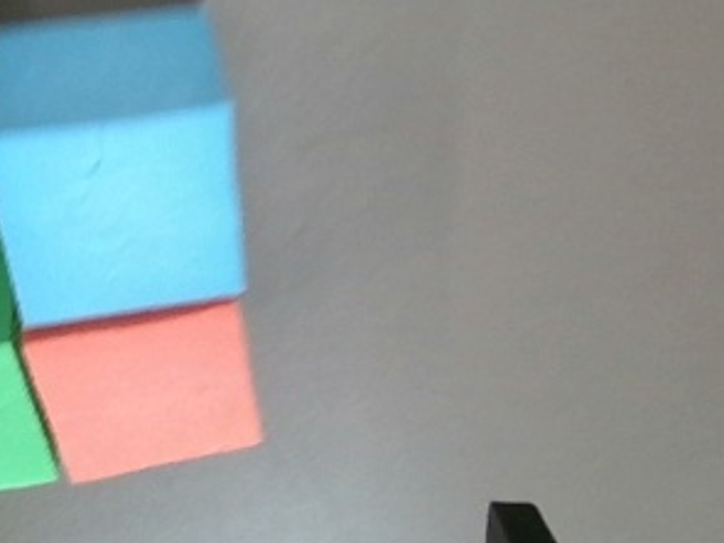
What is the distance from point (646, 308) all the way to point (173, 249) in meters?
0.220

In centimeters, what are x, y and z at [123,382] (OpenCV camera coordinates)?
(-6.8, 3.1, 26.8)

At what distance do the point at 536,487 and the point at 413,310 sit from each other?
13.7 centimetres

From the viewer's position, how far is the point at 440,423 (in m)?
0.406

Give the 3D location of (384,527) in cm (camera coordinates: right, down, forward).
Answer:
(0.9, 11.5, 44.3)

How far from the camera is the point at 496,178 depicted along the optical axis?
0.330 metres

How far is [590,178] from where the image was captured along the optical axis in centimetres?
34.0

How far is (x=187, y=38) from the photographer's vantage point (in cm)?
24.6

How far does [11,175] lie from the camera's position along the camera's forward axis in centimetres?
21.5

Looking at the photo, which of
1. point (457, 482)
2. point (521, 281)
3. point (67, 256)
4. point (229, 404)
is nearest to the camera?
point (67, 256)

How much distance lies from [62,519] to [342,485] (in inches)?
4.65

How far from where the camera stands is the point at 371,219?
328 mm

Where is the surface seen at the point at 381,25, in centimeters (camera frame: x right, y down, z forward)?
(0.6, -7.4, 28.2)

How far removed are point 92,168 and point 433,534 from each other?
293mm

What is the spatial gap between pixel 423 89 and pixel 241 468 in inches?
7.13

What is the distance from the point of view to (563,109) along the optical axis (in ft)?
1.044

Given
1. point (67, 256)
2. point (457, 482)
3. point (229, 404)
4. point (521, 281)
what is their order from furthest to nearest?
point (457, 482)
point (521, 281)
point (229, 404)
point (67, 256)

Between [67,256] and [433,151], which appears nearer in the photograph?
[67,256]

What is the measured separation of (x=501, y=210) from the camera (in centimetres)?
34.0

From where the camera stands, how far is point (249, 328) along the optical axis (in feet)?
1.137

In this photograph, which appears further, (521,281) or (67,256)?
(521,281)

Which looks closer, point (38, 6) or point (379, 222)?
point (38, 6)
